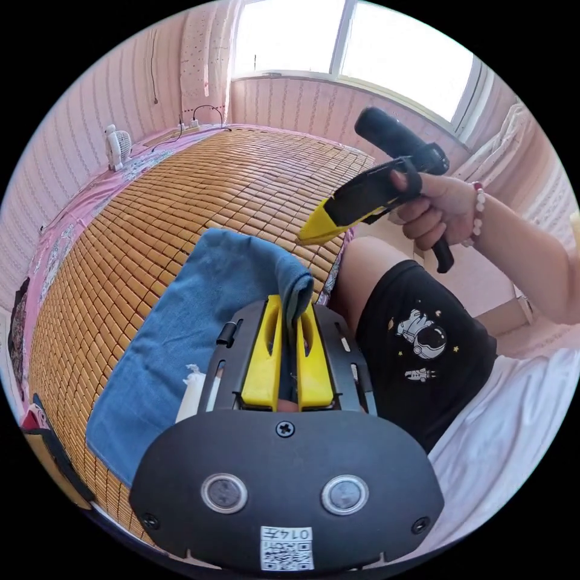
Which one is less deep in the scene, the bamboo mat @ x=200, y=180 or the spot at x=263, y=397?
The spot at x=263, y=397
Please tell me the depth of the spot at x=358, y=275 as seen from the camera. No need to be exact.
31 cm
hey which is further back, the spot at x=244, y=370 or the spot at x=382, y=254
The spot at x=382, y=254
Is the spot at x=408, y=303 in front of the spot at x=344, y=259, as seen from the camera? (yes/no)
Yes
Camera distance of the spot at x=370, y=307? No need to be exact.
27 cm
